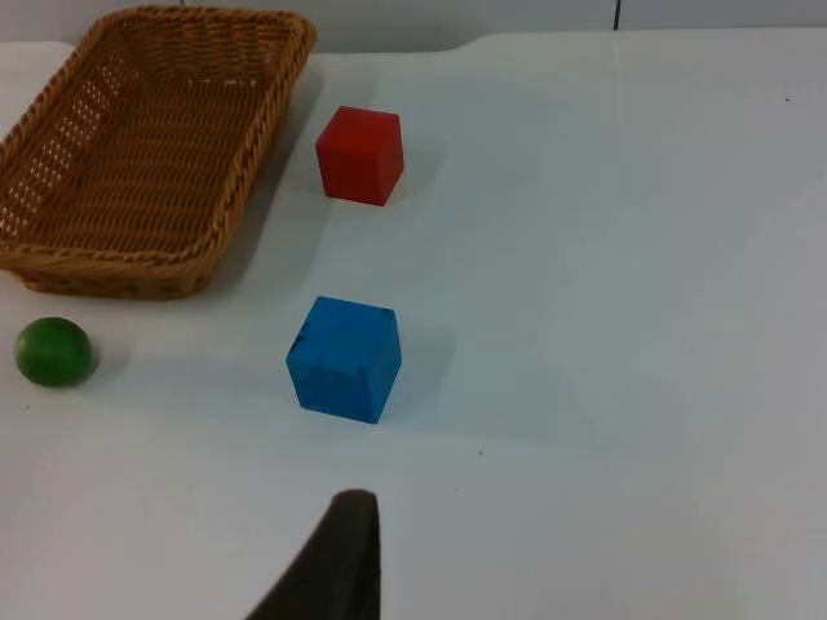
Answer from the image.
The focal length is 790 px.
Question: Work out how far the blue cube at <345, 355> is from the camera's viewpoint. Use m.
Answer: 0.430 m from the camera.

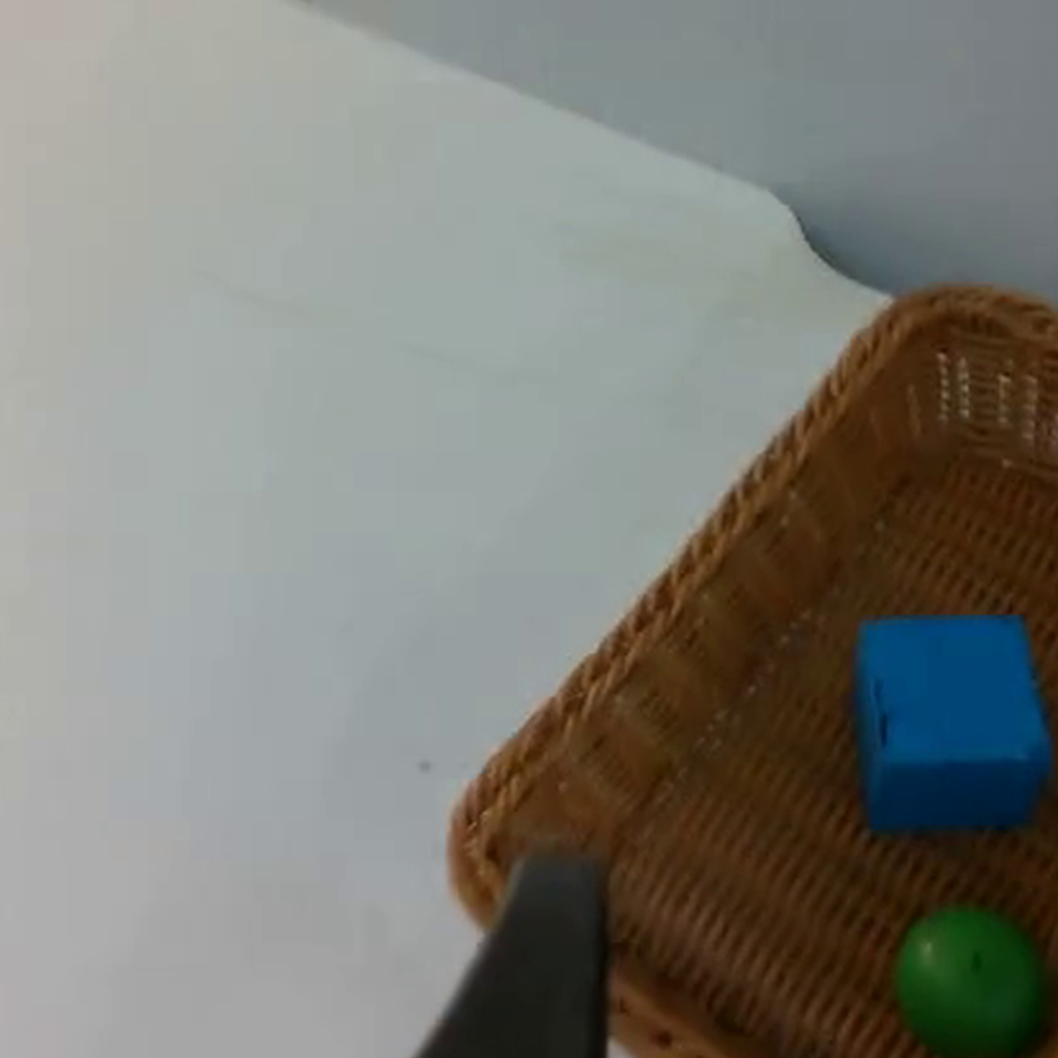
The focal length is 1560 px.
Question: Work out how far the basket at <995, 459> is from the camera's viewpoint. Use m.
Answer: 0.588 m from the camera.

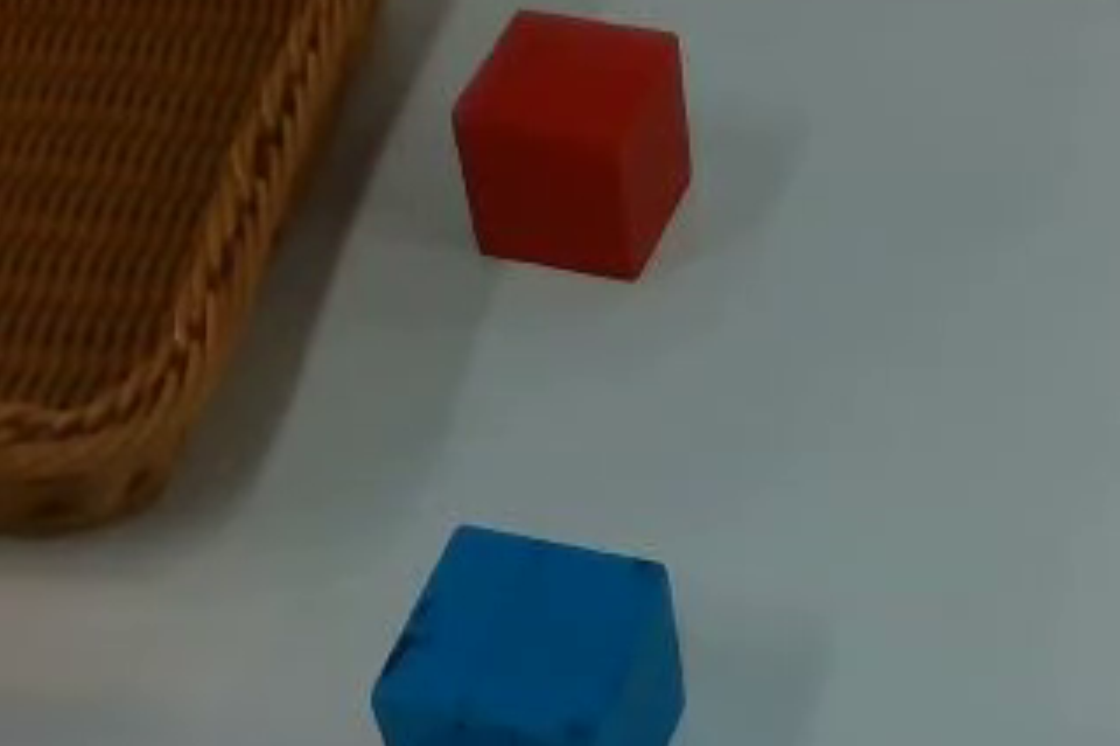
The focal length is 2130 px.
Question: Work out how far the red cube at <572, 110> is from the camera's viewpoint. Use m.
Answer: 0.555 m from the camera.

